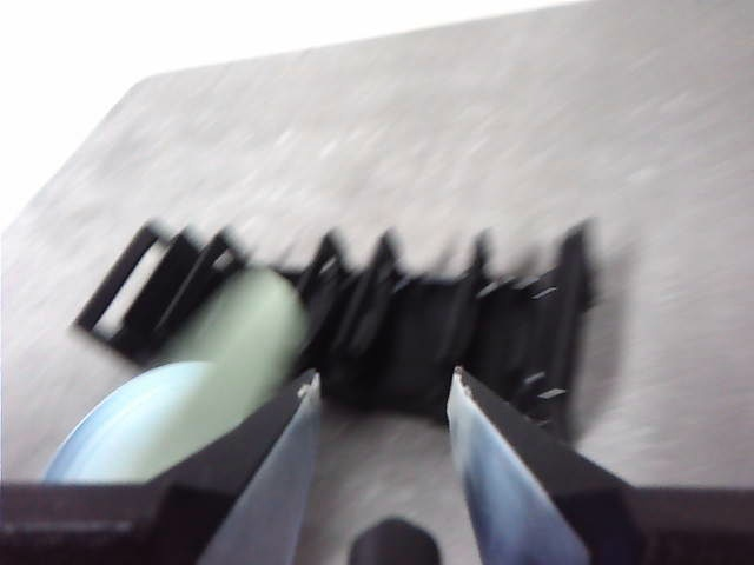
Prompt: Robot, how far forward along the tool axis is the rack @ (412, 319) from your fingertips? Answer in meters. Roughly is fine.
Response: 0.26m.

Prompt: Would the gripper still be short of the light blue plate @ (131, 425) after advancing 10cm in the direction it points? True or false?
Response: True.

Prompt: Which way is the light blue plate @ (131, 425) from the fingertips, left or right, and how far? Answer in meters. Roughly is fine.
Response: Left by 0.20m.

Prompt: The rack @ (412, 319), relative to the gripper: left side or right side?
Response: Right.

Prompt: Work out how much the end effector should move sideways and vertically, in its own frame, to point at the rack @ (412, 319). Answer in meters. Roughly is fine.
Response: Right by 0.02m / down by 0.11m.

